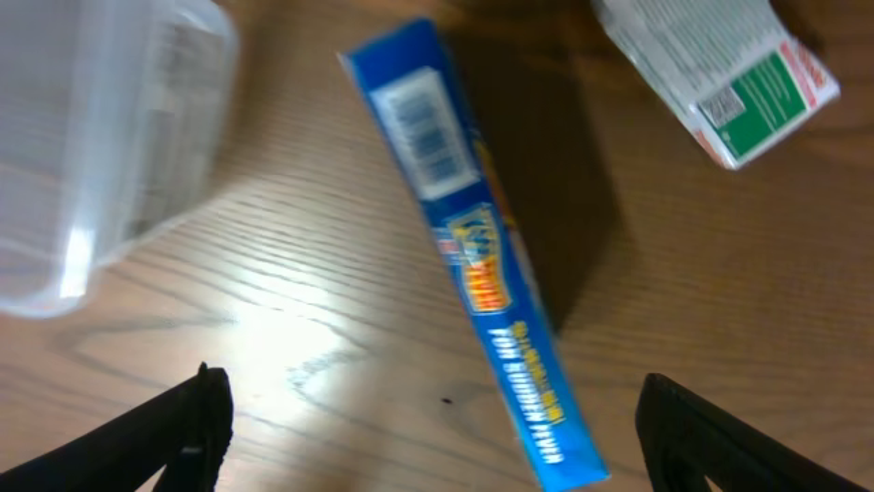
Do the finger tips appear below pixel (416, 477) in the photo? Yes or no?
No.

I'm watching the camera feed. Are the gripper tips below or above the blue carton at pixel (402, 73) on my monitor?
In the frame, the gripper tips are below the blue carton at pixel (402, 73).

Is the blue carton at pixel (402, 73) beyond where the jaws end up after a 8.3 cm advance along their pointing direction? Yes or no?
no

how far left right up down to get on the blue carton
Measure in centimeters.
It needs 0.9 cm to the left and 6.3 cm up.

